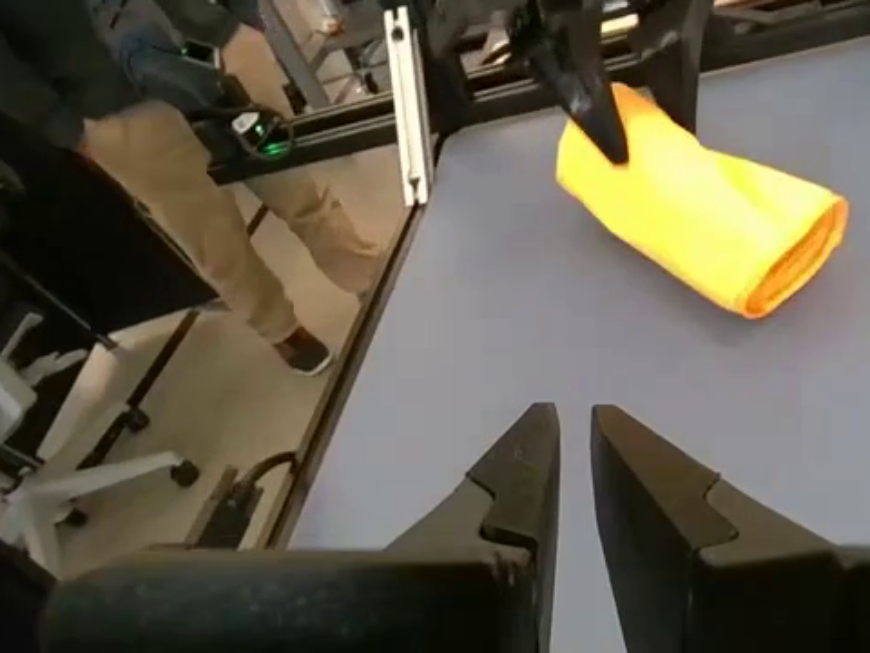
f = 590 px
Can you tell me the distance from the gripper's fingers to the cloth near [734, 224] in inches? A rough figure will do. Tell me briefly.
Something like 7in.
